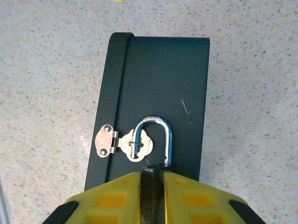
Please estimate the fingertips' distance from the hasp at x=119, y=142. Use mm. It measures 43 mm.
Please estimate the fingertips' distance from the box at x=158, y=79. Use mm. It measures 69 mm.
